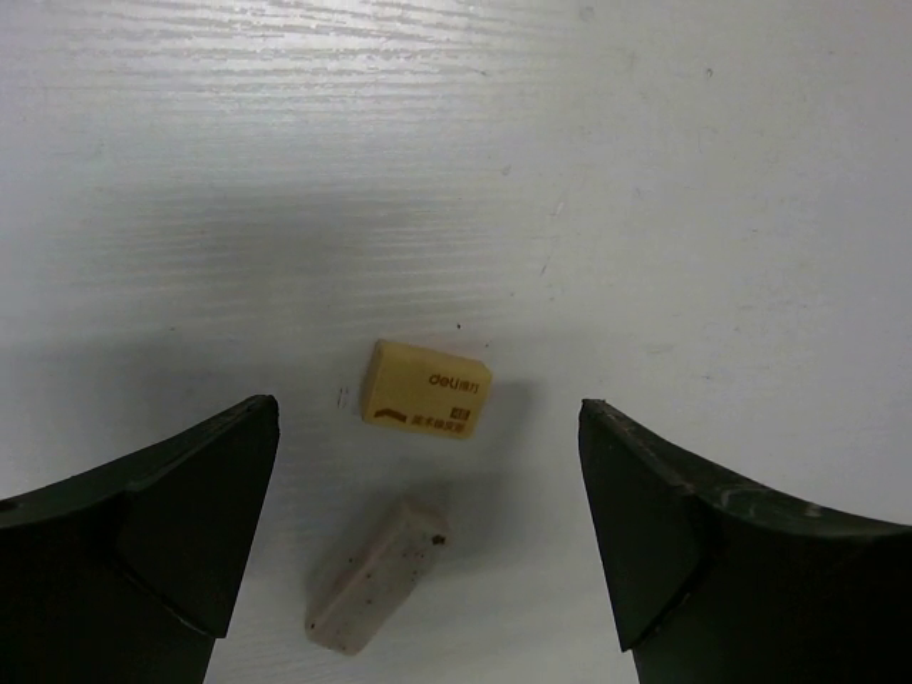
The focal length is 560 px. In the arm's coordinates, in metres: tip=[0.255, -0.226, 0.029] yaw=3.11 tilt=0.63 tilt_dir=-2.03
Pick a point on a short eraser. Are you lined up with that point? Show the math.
Short eraser: pixel (419, 391)
Going straight down, the gripper lands at: (419, 400)
Gap right in the image ≈ 0.000 m
Gap up in the image ≈ 0.003 m
Image right, in the arm's axes = (cos(yaw), sin(yaw)) = (cos(3.11), sin(3.11)) = (-1.000, 0.032)
Image up, in the arm's axes = (-sin(yaw), cos(yaw)) = (-0.032, -1.000)
Move = gap right × image right + gap up × image up = 0.000 × (-1.000, 0.032) + 0.003 × (-0.032, -1.000) = (0.000, -0.003) m
Goal = tip + move = (0.255, -0.226) + (0.000, -0.003) = (0.255, -0.229) m
Distance to move = √(0.000² + (-0.003)²) = 0.003 m
Lined up (within 0.02 m)? 0.003 < 0.02, so yes
